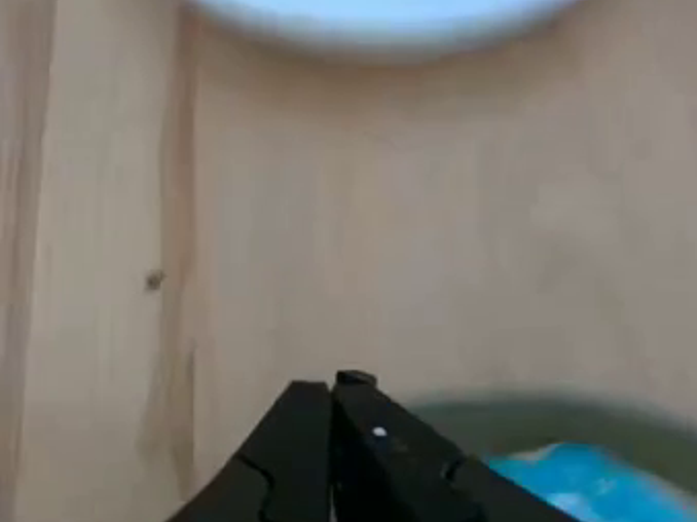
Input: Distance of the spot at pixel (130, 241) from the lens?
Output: 17.8 cm
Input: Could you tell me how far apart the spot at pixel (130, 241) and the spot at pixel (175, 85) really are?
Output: 5.1 cm
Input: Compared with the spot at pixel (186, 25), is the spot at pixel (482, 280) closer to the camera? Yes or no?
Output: Yes
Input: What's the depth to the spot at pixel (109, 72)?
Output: 19.8 cm
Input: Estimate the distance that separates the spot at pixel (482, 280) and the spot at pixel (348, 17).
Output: 7.9 cm
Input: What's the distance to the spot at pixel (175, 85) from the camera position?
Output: 19.6 cm
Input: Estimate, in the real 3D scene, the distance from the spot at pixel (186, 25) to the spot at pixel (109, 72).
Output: 2.8 cm
